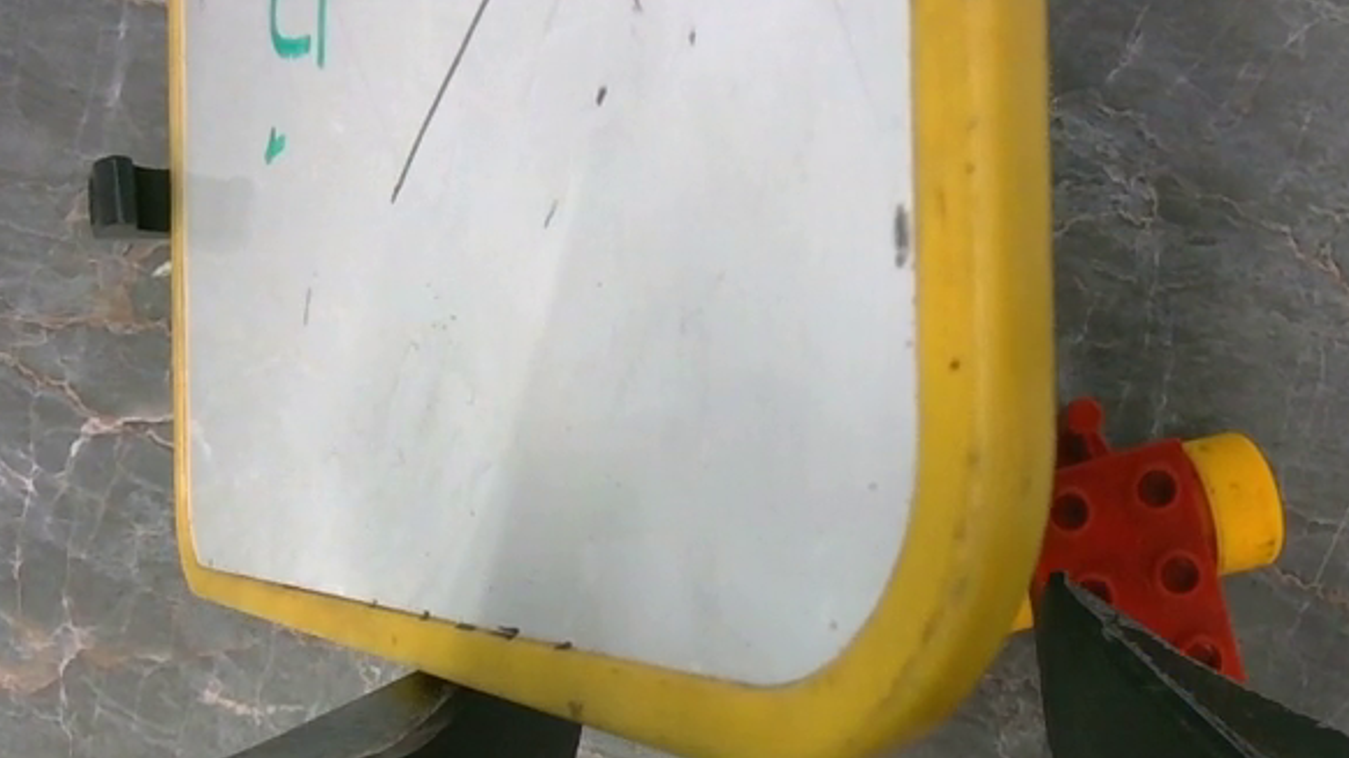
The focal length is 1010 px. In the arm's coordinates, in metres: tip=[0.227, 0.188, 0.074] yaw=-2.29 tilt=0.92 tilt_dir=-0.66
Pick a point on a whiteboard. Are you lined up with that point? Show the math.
Whiteboard: pixel (550, 209)
Where the gripper would land if lowered straight down: (812, 605)
Offset right in the picture ≈ -0.020 m
Offset up in the picture ≈ 0.042 m
Picture right, in the arm's axes = (cos(yaw), sin(yaw)) = (cos(-2.29), sin(-2.29)) = (-0.659, -0.752)
Picture up, in the arm's axes = (-sin(yaw), cos(yaw)) = (0.752, -0.659)
Move = offset right * picture right + offset up * picture up = -0.020 * (-0.659, -0.752) + 0.042 * (0.752, -0.659) = (0.045, -0.013) m
Target = tip + move = (0.227, 0.188) + (0.045, -0.013) = (0.272, 0.175) m
Length of the move = sqrt(0.045^2 + (-0.013)^2) = 0.047 m
Lined up (within 0.02 m)? 0.047 >= 0.02, so no
